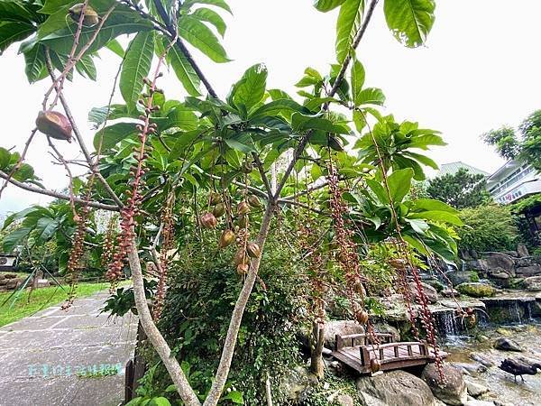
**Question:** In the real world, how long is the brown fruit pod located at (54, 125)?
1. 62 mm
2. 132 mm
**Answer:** 1.

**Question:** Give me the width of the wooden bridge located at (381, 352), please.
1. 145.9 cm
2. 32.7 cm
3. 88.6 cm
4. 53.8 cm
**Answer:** 2.

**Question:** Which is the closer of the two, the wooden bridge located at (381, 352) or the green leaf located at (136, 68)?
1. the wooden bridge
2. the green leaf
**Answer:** 2.

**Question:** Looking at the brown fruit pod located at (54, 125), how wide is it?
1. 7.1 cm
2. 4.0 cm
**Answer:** 2.

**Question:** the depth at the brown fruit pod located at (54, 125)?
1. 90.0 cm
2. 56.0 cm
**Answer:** 2.

